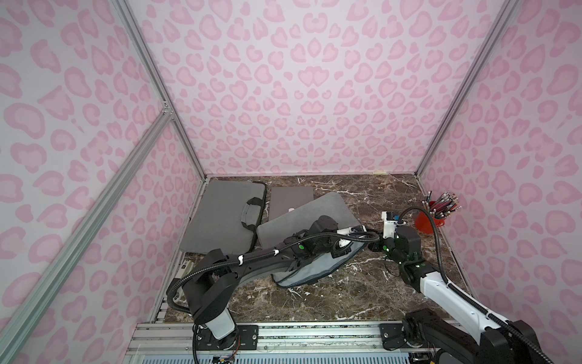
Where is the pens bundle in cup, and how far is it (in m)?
(440, 207), 0.922 m
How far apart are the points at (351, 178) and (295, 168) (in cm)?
30.8
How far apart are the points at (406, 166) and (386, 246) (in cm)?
67.4
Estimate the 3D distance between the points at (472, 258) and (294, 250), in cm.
77.8
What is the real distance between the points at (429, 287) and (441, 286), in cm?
3.1
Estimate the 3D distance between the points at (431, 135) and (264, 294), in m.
1.04
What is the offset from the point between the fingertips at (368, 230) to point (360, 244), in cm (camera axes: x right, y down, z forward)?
-3.8, 5.0, -2.4
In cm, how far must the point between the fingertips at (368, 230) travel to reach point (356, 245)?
7.8
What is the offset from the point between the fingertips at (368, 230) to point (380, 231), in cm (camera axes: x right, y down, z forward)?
1.8, -0.8, -7.8
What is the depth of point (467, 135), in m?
0.93
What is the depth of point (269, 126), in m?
1.06
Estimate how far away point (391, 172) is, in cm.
127.2
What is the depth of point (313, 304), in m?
0.82
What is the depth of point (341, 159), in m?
1.21
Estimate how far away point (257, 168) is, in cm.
125.3
